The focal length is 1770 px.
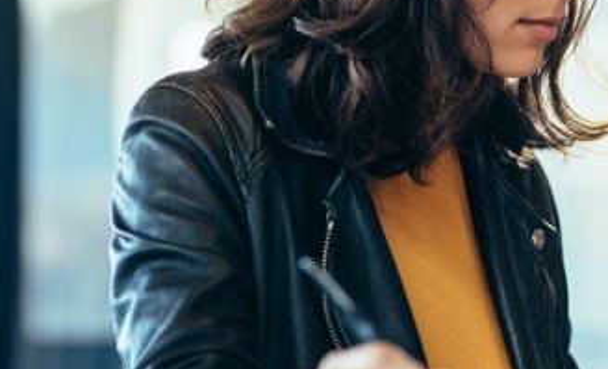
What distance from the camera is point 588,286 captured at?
3238 millimetres

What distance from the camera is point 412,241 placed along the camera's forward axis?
1.55 metres

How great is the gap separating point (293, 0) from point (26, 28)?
97.9 inches

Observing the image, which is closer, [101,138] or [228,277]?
[228,277]

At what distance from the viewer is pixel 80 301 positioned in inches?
152

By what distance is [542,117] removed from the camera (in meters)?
1.77

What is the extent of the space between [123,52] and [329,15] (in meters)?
2.28

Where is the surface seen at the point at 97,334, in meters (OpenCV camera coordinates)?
(-0.44, 0.32, 3.84)

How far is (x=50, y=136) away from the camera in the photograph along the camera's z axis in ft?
12.9

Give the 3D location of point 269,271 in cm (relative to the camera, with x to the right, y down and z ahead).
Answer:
(-3, 7, 137)

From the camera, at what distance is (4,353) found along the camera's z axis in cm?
398

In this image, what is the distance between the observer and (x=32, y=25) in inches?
156

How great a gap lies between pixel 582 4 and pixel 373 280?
548 millimetres

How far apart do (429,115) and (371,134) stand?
0.09 m

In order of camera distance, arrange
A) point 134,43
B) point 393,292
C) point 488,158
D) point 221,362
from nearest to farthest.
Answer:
point 221,362, point 393,292, point 488,158, point 134,43

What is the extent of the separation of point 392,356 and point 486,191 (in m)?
0.80

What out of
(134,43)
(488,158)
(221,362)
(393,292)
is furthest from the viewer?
(134,43)

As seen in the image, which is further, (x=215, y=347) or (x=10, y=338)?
(x=10, y=338)

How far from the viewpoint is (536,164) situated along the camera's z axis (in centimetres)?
177

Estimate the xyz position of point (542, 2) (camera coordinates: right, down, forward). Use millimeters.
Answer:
(211, -161, 1554)

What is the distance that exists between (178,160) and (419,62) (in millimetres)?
316

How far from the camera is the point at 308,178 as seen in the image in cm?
144

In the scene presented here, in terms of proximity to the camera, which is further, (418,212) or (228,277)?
(418,212)
